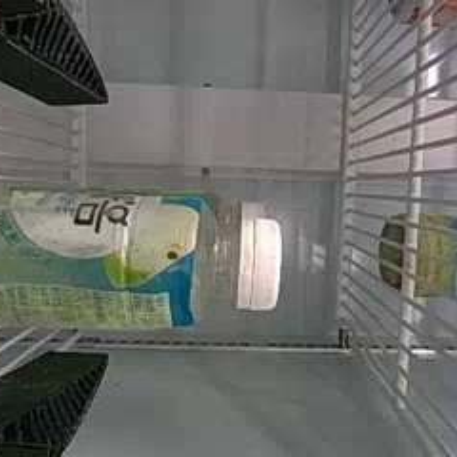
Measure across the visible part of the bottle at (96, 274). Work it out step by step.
Actual size ≈ 5.6 cm
Edges: (95, 328), (98, 191)
Apparent size = √((98 - 95)² + (328 - 191)²) = 137 px
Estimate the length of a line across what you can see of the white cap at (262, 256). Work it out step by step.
Actual size ≈ 1.7 cm
Edges: (241, 255), (281, 258)
Apparent size = √((281 - 241)² + (258 - 255)²) = 40 px
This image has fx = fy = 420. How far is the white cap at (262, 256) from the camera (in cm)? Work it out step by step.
Depth = focal length × actual size / apparent size = 420 × 1.7 / 40 = 17.9 cm
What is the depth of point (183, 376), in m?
0.37
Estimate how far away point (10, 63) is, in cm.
14.0
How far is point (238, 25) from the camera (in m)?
0.44
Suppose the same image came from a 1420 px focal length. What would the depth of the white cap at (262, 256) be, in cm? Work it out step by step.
Depth = focal length × actual size / apparent size = 1420 × 1.7 / 40 = 60.4 cm
